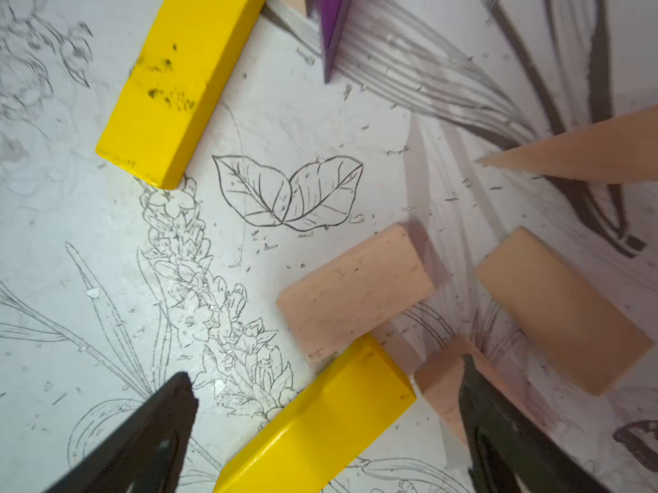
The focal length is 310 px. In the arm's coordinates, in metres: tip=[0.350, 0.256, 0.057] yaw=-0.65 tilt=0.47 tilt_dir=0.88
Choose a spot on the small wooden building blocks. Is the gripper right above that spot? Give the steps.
Small wooden building blocks: pixel (353, 288)
Where the gripper would land: (326, 349)
Error right in the image ~ 0.011 m
Error up in the image ~ 0.023 m
Image right, in the arm's axes = (cos(yaw), sin(yaw)) = (cos(-0.65), sin(-0.65)) = (0.796, -0.605)
Image up, in the arm's axes = (-sin(yaw), cos(yaw)) = (0.605, 0.796)
Move = error right * image right + error up * image up = 0.011 * (0.796, -0.605) + 0.023 * (0.605, 0.796) = (0.023, 0.012) m
Target = tip + move = (0.350, 0.256) + (0.023, 0.012) = (0.373, 0.268) m
Distance to move = sqrt(0.023**2 + 0.012**2) = 0.026 m
Lined up (within 0.02 m)? 0.026 >= 0.02, so no
